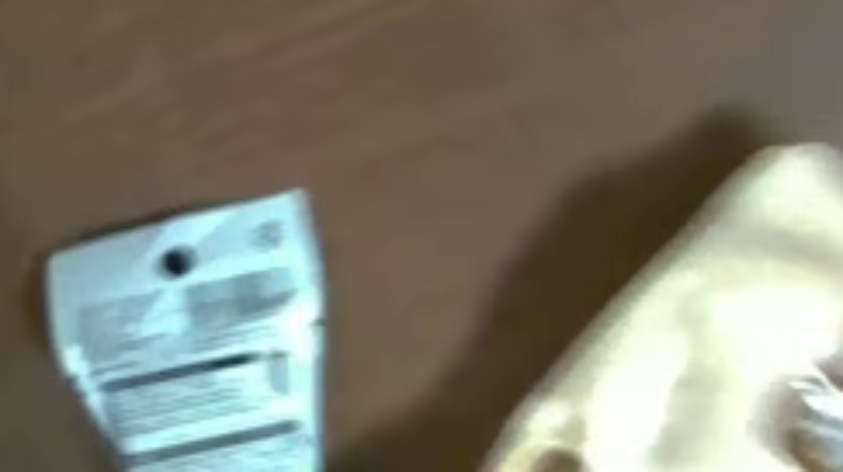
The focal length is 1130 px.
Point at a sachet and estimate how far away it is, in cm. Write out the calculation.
Pixel: (196, 338)
Edge pixels: (84, 402), (323, 342)
Size in the image = √((323 − 84)² + (402 − 342)²) = 246 px
Real size ≈ 7.1 cm
Depth = focal length × real size ÷ size in the image = 1130 × 7.1 ÷ 246 = 32.6 cm
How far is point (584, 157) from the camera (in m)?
0.323
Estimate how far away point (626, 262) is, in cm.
32.3
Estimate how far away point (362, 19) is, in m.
0.332
